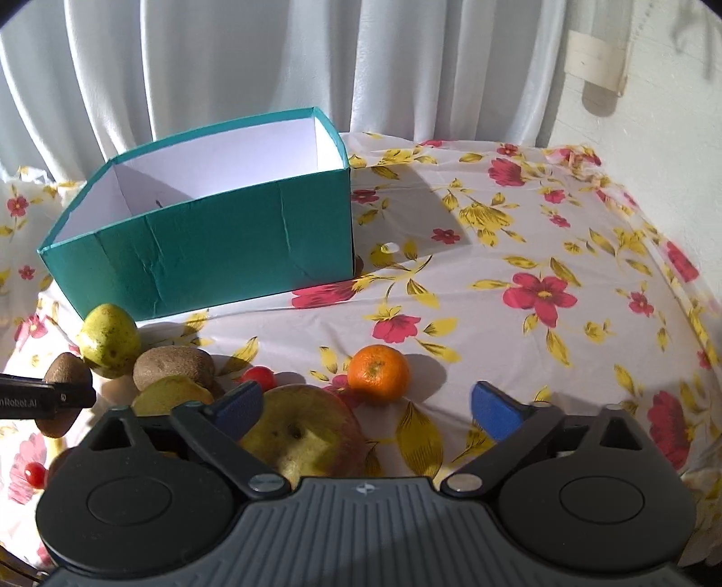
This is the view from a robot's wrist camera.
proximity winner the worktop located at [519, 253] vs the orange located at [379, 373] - The orange.
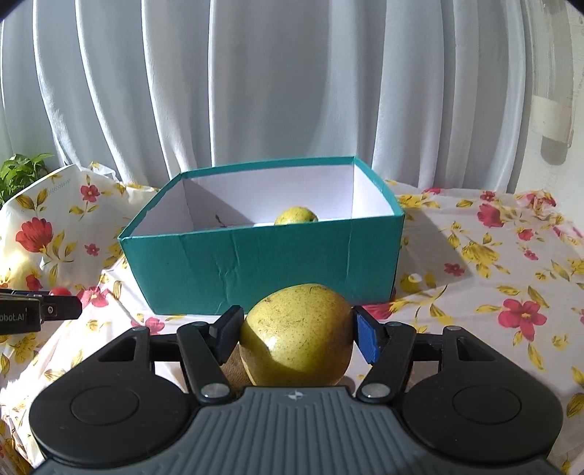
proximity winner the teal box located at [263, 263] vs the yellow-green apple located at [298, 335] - The yellow-green apple.
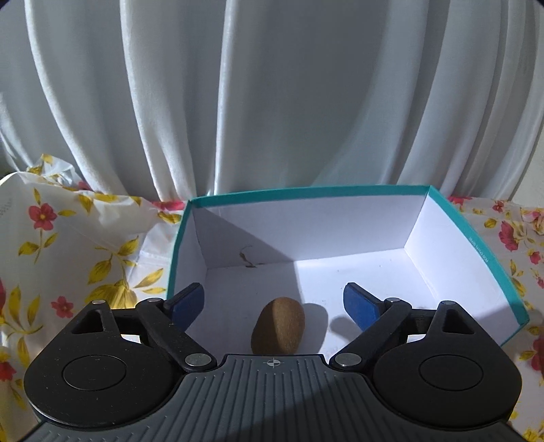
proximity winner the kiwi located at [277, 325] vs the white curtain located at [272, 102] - The kiwi.
